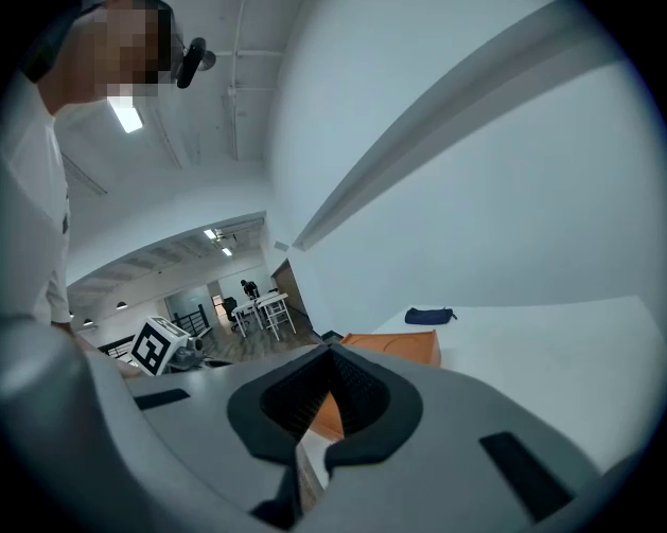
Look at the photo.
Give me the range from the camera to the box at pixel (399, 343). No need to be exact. 0.3 m
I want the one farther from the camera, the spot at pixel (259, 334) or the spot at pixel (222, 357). the spot at pixel (259, 334)
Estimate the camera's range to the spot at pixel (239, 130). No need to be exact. 1.6 m
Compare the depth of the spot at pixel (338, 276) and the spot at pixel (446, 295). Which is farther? the spot at pixel (338, 276)
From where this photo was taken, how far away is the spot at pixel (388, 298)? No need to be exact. 1.1 m
